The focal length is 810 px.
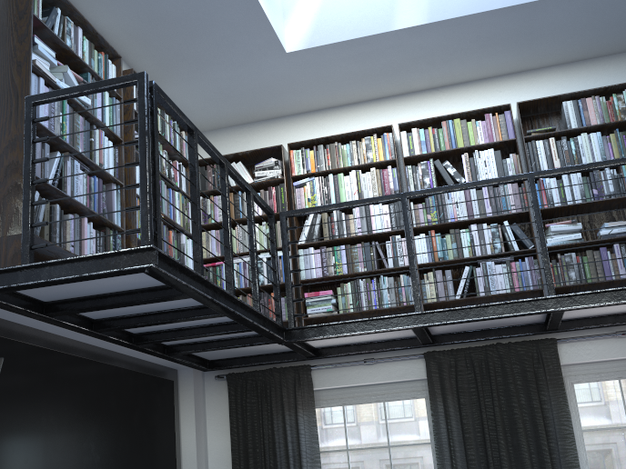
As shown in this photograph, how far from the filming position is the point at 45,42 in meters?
4.20

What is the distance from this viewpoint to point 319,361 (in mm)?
6294

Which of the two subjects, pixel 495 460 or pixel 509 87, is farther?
pixel 509 87

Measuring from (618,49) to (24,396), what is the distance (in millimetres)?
4994

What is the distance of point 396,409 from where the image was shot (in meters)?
6.21

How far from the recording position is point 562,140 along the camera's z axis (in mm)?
6072

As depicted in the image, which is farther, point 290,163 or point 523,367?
point 290,163

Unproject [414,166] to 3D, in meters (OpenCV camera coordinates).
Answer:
(0.78, -0.52, 6.26)

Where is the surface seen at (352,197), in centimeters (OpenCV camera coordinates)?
(31, -29, 630)

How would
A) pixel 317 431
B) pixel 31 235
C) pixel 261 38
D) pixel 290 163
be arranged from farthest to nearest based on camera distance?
pixel 290 163 → pixel 317 431 → pixel 261 38 → pixel 31 235

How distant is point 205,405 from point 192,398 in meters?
0.24

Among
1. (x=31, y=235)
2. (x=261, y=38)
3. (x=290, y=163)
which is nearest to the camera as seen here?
(x=31, y=235)

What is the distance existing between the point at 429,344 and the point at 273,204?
163 cm

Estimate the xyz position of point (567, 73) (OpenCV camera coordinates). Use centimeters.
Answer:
(200, -127, 647)

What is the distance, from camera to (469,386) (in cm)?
591

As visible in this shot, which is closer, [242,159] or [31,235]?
[31,235]

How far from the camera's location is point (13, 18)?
3.95 metres

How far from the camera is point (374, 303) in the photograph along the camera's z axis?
239 inches

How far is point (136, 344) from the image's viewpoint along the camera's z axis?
5084mm

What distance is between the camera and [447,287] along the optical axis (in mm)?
5959

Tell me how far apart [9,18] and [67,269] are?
142 centimetres

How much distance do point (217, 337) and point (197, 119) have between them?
85.7 inches

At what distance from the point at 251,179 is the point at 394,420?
86.6 inches
